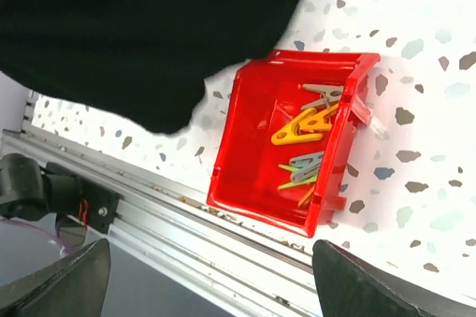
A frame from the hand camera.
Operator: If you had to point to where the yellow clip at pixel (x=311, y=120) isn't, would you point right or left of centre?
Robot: left
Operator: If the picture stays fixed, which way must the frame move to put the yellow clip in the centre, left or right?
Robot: right
